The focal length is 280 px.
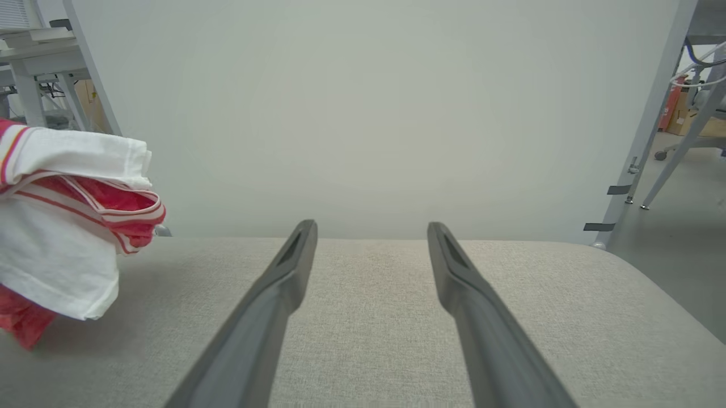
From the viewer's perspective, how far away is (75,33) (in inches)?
23.23

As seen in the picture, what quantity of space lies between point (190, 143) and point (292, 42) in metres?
0.361

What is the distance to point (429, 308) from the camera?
0.332 metres

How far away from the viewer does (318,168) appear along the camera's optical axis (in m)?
0.663

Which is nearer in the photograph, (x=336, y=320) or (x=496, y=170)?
(x=336, y=320)

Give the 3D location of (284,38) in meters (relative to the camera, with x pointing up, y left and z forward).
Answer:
(0.328, 0.155, 0.547)

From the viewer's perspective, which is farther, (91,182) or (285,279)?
(91,182)

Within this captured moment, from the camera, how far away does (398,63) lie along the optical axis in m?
0.537

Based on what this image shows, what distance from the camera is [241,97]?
60.9 centimetres

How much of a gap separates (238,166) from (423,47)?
0.500 metres

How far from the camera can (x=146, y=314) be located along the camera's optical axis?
33.7 cm

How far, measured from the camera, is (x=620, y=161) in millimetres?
560

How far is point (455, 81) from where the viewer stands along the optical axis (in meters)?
0.539

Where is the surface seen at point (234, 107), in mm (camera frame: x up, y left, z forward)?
(216, 288, 623)

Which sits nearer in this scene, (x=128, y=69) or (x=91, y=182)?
(x=91, y=182)

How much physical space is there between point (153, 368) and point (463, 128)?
611 millimetres

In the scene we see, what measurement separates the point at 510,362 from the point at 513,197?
2.139ft

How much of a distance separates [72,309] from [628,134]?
0.883 m

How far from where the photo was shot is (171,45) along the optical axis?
58.0cm

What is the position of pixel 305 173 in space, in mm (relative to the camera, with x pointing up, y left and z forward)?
(72, 136, 672)

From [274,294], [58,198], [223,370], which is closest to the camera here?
[223,370]

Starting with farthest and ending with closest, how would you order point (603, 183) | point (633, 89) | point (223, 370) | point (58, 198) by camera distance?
point (603, 183), point (633, 89), point (58, 198), point (223, 370)

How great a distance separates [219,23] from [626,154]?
0.871 m
